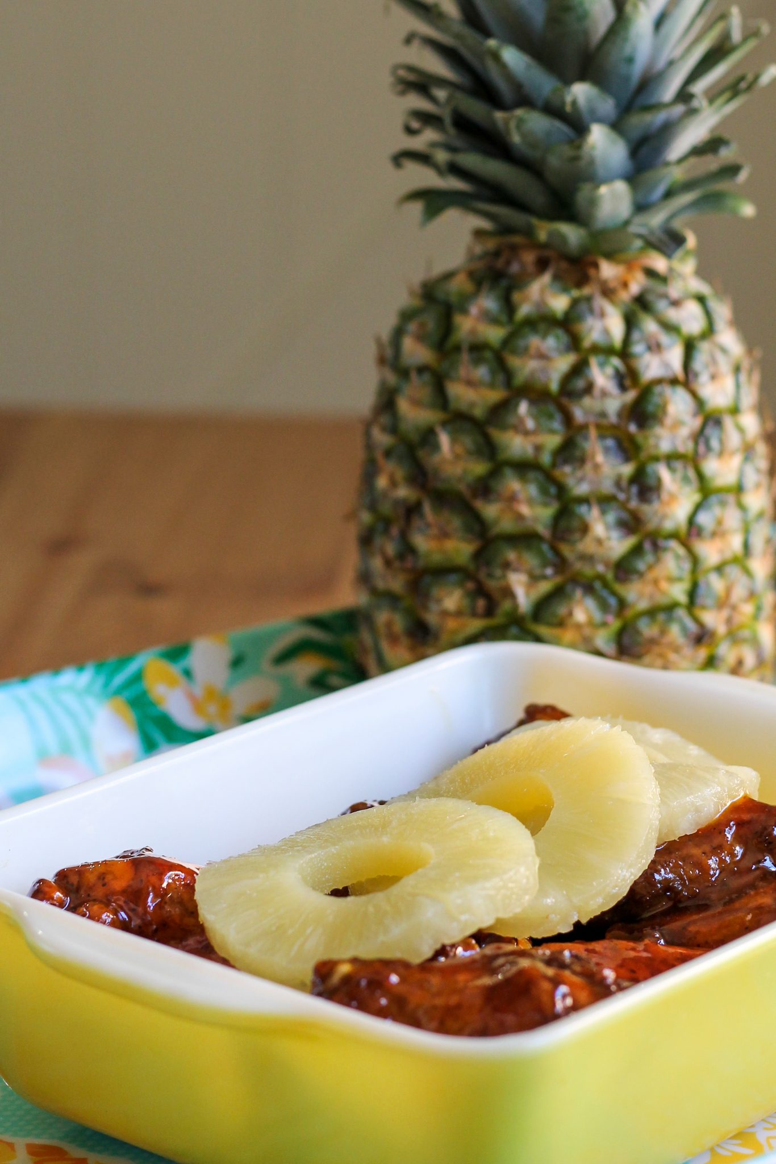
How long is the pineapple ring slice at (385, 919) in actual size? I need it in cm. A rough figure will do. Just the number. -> 8
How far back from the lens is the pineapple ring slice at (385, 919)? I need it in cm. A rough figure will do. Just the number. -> 51
